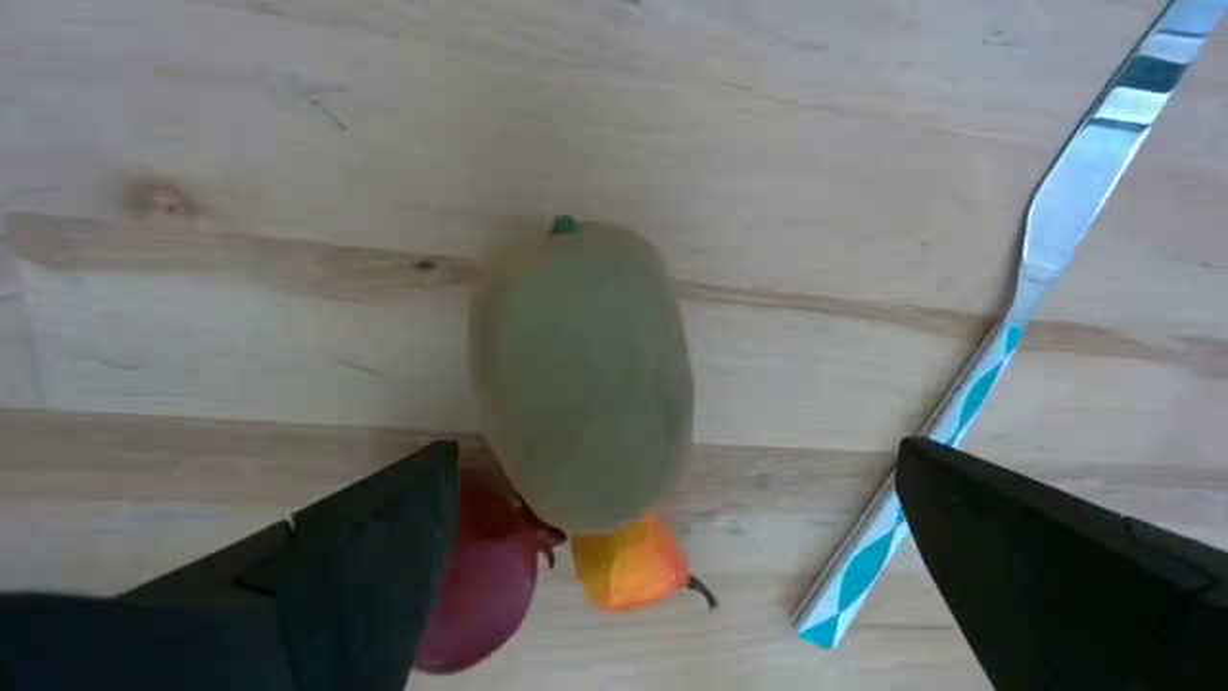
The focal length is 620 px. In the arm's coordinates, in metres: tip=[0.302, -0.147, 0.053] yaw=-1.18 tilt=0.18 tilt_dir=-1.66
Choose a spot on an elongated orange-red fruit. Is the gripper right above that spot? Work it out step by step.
Elongated orange-red fruit: at (634, 569)
Where the gripper would land: (651, 400)
Gap right in the picture ≈ 0.000 m
Gap up in the picture ≈ -0.058 m
Picture right, in the arm's axes = (cos(yaw), sin(yaw)) = (cos(-1.18), sin(-1.18)) = (0.381, -0.925)
Picture up, in the arm's axes = (-sin(yaw), cos(yaw)) = (0.925, 0.381)
Move = gap right × picture right + gap up × picture up = 0.000 × (0.381, -0.925) + (-0.058) × (0.925, 0.381) = (-0.054, -0.022) m
Goal = tip + move = (0.302, -0.147) + (-0.054, -0.022) = (0.248, -0.169) m
Distance to move = √((-0.054)² + (-0.022)²) = 0.058 m
Lined up (within 0.02 m)? 0.058 ≥ 0.02, so no
